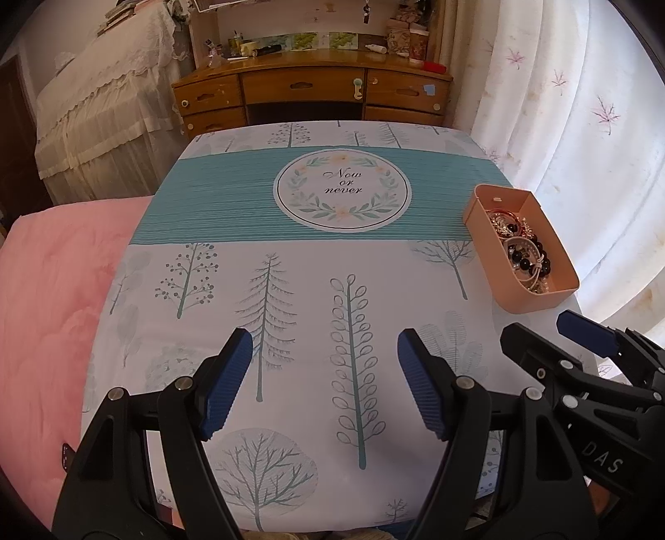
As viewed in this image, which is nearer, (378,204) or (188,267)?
(188,267)

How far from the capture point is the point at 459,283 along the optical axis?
26.5cm

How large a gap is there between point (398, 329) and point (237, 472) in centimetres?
20.5

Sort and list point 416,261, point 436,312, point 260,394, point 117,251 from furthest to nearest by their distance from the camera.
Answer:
1. point 117,251
2. point 416,261
3. point 436,312
4. point 260,394

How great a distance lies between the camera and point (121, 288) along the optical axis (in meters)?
0.26

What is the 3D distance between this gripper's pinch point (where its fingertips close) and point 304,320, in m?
0.12

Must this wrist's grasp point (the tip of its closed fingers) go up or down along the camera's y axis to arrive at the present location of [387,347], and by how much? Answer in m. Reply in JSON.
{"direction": "down", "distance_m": 0.046}

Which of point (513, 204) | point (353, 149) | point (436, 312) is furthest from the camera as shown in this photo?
point (353, 149)

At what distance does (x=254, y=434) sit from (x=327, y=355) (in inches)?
3.97

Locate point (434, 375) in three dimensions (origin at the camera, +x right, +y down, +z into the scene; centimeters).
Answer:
(3.8, 4.0, 7.9)

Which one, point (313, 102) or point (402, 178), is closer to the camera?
point (402, 178)

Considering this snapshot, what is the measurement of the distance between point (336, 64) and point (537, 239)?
35.28 inches

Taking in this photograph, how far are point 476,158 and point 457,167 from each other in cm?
8.4

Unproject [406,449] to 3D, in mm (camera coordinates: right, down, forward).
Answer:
(69, 161, 168)

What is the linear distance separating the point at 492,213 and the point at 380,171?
0.19m

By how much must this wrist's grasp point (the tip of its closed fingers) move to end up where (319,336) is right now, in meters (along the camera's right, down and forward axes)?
(-0.006, 0.036, 0.104)

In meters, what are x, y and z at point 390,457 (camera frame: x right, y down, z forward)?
(0.054, 0.166, 0.164)

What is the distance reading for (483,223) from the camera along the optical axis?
0.27 meters

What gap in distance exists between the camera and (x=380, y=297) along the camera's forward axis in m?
0.26

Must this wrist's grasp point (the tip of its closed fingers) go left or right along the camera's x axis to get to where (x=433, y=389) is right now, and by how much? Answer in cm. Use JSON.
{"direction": "right", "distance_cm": 3.6}

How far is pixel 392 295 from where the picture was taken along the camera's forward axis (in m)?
0.26

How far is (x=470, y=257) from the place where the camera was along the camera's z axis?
0.29m

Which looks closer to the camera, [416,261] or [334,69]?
[416,261]

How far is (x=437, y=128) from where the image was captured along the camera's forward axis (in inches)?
20.18

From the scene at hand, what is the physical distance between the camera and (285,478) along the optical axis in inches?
6.08

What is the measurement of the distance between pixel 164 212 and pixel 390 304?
1.191 ft

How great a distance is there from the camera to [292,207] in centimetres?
34.0
